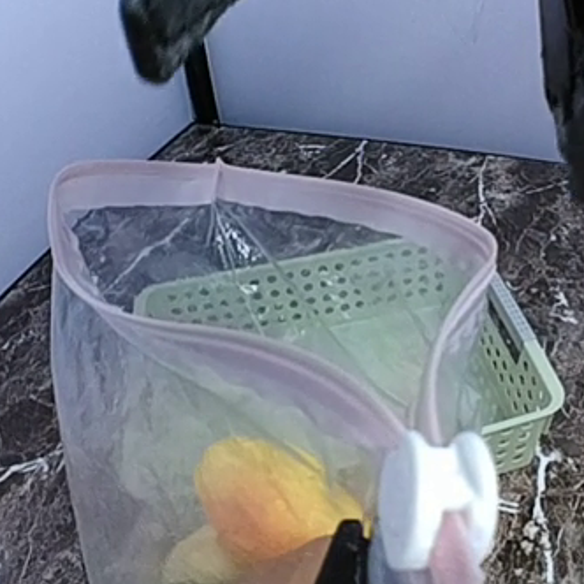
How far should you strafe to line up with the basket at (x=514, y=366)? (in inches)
4 inches to the right
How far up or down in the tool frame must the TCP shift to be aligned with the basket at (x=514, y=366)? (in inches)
7 inches down
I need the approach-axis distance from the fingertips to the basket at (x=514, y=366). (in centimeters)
29 centimeters
